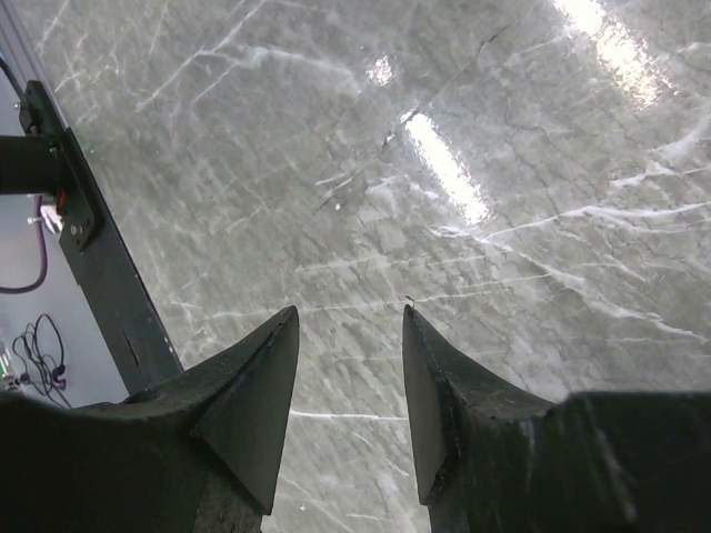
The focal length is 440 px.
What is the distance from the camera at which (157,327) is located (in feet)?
1.428

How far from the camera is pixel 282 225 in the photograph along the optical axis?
0.308 meters

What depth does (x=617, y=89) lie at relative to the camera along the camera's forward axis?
0.180 meters

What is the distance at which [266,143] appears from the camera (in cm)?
30.5

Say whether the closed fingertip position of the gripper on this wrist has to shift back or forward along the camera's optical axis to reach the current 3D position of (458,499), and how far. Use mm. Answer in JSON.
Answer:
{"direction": "back", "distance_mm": 82}

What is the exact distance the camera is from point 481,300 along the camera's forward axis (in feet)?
0.758

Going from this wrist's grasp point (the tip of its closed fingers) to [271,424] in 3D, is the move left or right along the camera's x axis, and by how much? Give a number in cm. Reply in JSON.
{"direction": "left", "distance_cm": 1.8}

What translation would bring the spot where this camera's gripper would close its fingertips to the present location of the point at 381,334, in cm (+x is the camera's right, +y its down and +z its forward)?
(1.6, 2.6, 12.4)

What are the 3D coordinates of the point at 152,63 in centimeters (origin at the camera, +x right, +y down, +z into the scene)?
(-18.0, -17.1, 36.8)

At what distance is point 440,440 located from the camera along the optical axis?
7.4cm

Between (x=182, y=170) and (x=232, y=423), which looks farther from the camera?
(x=182, y=170)

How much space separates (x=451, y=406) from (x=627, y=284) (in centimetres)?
15.6

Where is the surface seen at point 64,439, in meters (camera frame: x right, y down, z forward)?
(-0.028, 0.016, 0.040)

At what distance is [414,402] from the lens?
11.3 cm

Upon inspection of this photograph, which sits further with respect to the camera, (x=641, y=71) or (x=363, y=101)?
(x=363, y=101)

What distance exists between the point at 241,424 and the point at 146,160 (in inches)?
15.04

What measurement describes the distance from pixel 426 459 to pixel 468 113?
0.579ft

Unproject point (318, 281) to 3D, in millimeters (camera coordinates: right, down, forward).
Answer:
(-31, 12, 297)

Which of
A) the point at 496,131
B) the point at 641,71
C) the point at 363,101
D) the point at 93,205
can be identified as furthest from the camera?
the point at 93,205

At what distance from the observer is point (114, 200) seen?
0.446 m

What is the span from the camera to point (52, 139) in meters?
0.478

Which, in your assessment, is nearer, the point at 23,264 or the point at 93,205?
the point at 93,205

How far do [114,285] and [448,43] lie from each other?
0.422 m

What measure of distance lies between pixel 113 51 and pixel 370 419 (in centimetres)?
39.8

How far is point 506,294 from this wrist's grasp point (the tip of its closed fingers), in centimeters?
10.7

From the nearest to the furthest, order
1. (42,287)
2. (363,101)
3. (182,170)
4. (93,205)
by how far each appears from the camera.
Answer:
(363,101) < (182,170) < (93,205) < (42,287)

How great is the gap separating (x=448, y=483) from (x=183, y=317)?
384 millimetres
